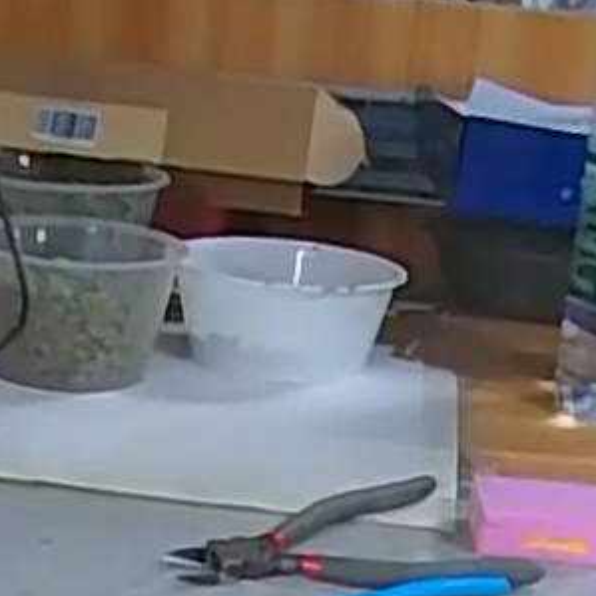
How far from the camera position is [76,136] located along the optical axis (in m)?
1.120

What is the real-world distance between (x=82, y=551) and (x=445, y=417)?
0.294 meters

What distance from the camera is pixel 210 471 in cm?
75.5

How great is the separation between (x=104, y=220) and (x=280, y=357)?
168 mm

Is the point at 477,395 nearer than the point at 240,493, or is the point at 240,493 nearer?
the point at 240,493

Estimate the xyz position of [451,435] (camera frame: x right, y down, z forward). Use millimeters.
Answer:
(96, 86, 830)

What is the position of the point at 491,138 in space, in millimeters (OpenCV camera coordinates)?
(147, -120, 1025)

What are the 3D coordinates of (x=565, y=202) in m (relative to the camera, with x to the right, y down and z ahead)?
(0.207, -0.074, 1.040)

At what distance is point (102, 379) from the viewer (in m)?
0.857

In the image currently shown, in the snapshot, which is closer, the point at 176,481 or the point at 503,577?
the point at 503,577

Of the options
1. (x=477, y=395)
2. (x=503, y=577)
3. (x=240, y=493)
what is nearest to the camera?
(x=503, y=577)

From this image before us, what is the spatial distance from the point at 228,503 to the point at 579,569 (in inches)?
7.54

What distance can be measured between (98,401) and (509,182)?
0.380 metres

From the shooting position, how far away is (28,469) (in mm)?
751

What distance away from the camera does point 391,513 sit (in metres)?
0.718

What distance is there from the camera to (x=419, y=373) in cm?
96.9

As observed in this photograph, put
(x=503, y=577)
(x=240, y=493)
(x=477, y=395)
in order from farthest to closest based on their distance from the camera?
(x=477, y=395)
(x=240, y=493)
(x=503, y=577)

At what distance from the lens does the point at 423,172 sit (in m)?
1.337

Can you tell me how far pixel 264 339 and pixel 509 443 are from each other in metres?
0.176

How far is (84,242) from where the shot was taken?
0.969 metres

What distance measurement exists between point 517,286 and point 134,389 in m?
0.431

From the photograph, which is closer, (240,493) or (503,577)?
(503,577)

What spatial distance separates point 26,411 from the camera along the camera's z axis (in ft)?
2.688
